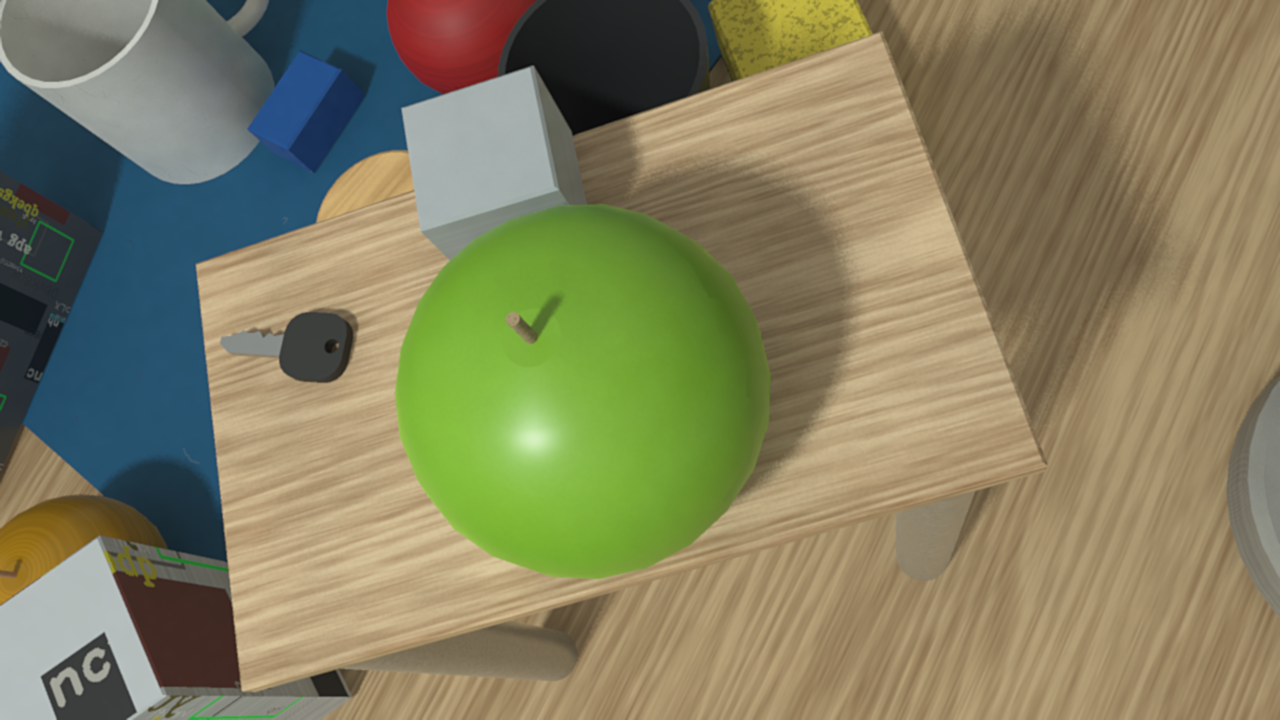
Q: what is distance of the cube near (x=489, y=158) to the camera
[centimetres] Number only.
A: 25.3
Q: How far is the surface at (x=347, y=531) from me, looking through this camera? [centimetres] Number only.
A: 27.0
Q: Find the distance between the key near (x=301, y=346) and the camera. [centimetres] Number only.
A: 28.4
Q: Compute the depth of the surface at (x=90, y=632) in camera coordinates. [centimetres] Number only.
A: 35.9
Q: How far away from the viewer does the surface at (x=54, y=226) sit? [centimetres] Number only.
A: 53.9
Q: The block near (x=306, y=111) and the key near (x=301, y=346): distance? [centimetres] Number only.
A: 28.2
Q: Estimate how far from the lens the surface at (x=770, y=63) is. [centimetres] Number only.
A: 46.7
Q: What distance is the block near (x=306, y=111) from the camera at? [centimetres] Number only.
A: 53.0
